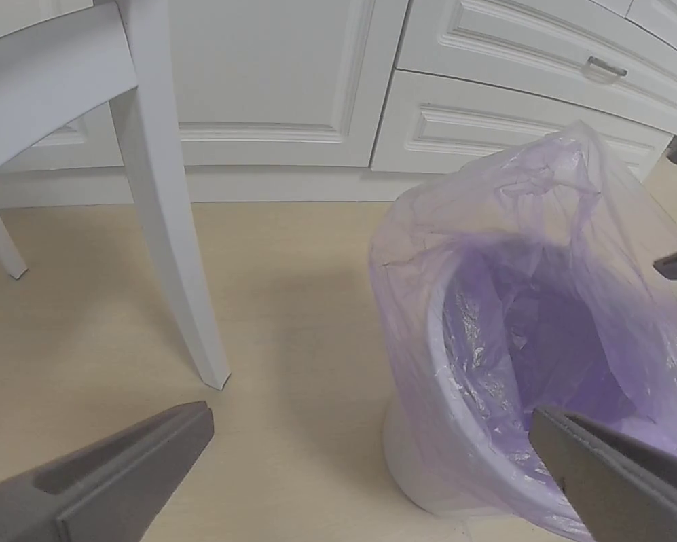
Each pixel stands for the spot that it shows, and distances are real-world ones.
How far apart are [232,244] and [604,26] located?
72.0 cm

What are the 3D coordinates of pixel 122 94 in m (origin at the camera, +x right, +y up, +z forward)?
(-0.104, 0.080, 0.140)

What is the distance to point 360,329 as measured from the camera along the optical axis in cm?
48.2

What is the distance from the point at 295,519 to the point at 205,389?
0.575 feet

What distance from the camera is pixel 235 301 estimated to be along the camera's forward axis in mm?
483

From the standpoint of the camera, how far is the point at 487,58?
17.46 inches

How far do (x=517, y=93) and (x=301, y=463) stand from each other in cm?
62.4

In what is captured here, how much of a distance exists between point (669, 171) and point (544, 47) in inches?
53.87

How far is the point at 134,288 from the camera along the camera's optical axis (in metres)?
0.468

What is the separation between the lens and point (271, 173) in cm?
56.9

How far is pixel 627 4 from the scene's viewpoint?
372 mm

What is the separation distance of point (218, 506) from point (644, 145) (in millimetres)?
1065

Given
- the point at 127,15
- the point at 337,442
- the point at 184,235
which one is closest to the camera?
the point at 127,15

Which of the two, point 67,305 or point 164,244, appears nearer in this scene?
point 164,244

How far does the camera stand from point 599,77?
1.569ft

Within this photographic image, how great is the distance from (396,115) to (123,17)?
45.8cm

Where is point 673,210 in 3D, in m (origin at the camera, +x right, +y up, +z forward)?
(1.169, 0.188, 0.903)

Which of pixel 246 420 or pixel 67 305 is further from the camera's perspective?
pixel 67 305

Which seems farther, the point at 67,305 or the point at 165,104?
the point at 67,305

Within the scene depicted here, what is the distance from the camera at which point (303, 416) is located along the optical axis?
0.396 meters

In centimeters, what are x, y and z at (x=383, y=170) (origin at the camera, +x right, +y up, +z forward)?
(7.7, 17.4, 59.1)

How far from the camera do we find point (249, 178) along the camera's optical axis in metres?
0.569

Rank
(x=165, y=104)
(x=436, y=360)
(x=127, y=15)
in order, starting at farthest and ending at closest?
(x=436, y=360), (x=165, y=104), (x=127, y=15)
